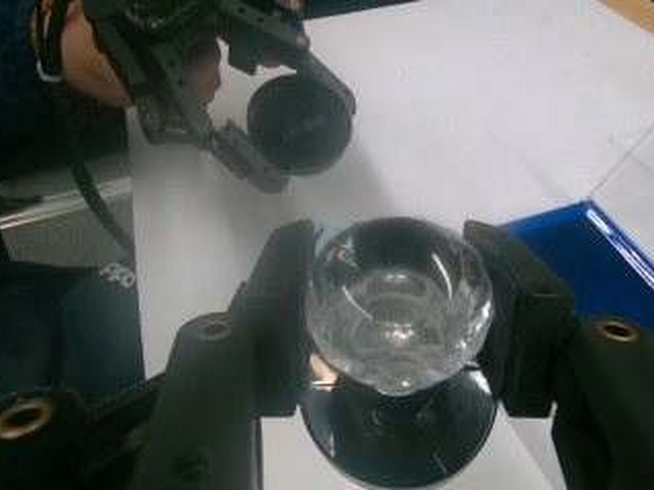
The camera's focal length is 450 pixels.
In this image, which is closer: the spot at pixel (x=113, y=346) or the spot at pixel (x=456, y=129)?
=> The spot at pixel (x=113, y=346).
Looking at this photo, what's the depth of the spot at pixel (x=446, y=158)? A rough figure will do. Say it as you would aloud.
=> Thirty-two centimetres.
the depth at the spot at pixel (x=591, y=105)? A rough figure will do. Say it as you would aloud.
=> Thirty-five centimetres.
